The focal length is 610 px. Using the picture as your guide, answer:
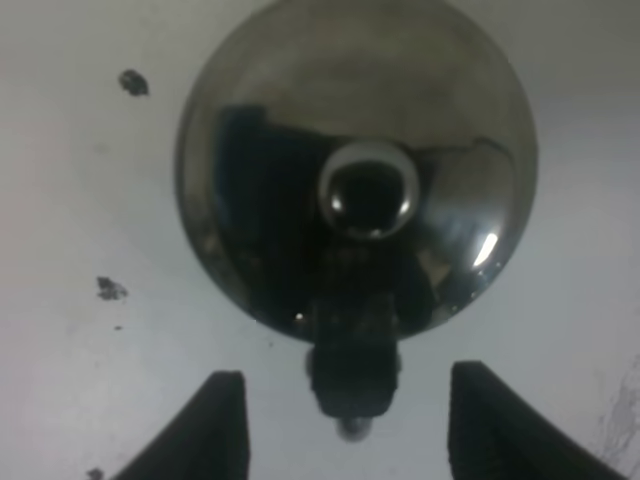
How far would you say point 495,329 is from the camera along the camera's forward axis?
246 millimetres

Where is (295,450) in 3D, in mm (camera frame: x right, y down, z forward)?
(-11, 85, 248)

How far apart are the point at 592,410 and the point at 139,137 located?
0.692 ft

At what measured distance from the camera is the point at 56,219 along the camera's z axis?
0.730 ft

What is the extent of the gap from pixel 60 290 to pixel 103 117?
6.6 cm

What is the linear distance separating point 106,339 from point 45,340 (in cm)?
2.2

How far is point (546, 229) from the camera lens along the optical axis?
24.0 cm

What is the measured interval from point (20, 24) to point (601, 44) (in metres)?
0.207

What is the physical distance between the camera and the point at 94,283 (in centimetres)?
22.8

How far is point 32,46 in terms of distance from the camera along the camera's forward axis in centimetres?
21.1

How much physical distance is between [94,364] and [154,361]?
0.022m

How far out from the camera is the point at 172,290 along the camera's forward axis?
231 mm

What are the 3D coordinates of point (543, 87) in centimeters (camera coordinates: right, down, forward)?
(8.3, -5.7, 23.0)

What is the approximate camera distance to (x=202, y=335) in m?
0.236

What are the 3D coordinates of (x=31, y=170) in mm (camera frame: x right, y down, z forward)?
(-103, -25, 219)

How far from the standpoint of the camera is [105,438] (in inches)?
9.44

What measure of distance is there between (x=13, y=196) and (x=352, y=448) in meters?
0.162

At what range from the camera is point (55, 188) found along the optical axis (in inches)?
8.68
